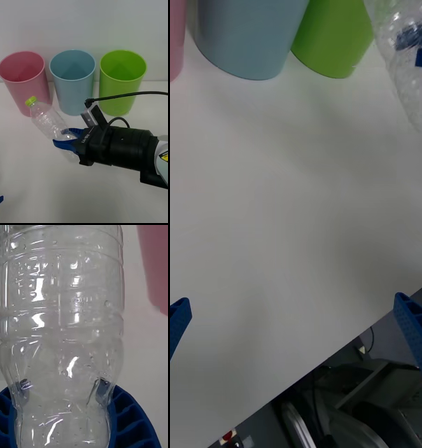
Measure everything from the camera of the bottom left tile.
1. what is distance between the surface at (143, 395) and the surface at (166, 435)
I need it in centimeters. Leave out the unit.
5.3
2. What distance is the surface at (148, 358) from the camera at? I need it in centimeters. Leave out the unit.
37.8
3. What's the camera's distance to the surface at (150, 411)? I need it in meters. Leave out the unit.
0.332
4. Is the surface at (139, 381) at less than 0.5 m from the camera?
yep
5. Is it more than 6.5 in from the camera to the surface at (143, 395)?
yep
